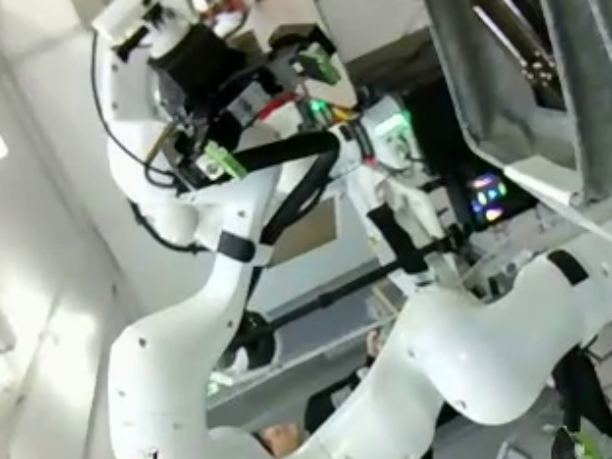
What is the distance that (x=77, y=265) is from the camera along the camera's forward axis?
4.675 meters

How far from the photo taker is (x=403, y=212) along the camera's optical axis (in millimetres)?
1902

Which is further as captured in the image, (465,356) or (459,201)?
(459,201)

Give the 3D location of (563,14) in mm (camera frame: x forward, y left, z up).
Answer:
(449, -173, 149)

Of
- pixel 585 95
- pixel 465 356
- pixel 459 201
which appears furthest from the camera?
pixel 459 201

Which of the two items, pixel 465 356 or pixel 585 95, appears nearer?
pixel 585 95

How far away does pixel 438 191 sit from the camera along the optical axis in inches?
69.66

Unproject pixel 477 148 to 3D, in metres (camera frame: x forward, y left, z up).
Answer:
(0.718, -0.176, 0.086)

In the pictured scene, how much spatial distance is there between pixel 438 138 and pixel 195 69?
129.2 cm

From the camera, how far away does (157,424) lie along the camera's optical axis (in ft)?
2.300

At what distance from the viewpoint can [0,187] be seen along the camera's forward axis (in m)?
4.147

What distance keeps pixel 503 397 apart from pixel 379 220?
1294 mm

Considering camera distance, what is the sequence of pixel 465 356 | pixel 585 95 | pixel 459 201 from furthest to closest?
pixel 459 201 → pixel 465 356 → pixel 585 95

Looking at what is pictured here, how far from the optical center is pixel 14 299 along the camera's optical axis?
3.548m

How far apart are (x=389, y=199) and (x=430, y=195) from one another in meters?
0.205

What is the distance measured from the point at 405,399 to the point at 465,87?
33.1cm

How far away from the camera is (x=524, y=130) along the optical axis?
2.316ft

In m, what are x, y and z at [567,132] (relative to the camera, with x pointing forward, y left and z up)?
(0.660, -0.254, 0.098)

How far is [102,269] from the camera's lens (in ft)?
16.899

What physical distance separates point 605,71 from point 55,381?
3473 mm

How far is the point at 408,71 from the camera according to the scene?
1868mm

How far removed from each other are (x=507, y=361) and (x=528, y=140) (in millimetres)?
225
